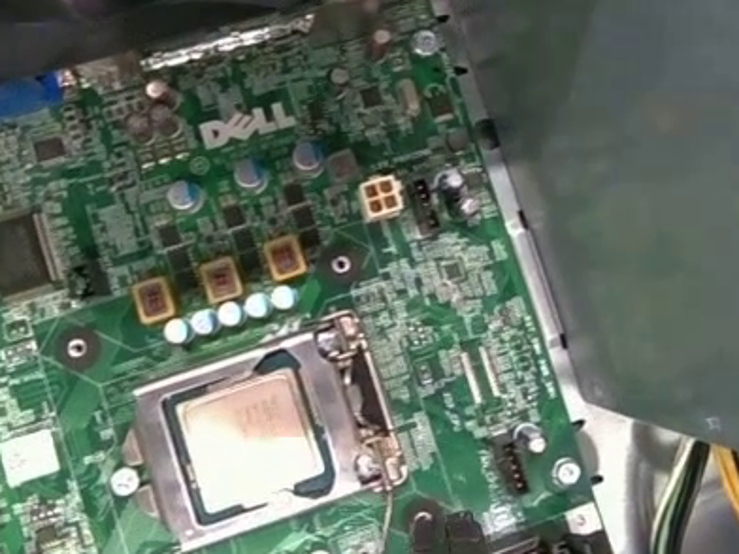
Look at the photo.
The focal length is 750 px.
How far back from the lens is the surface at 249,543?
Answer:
20.8 cm.
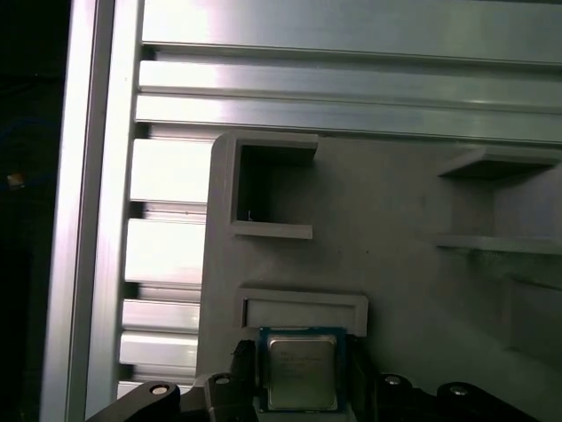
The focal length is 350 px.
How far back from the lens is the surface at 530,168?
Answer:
13.7 cm.
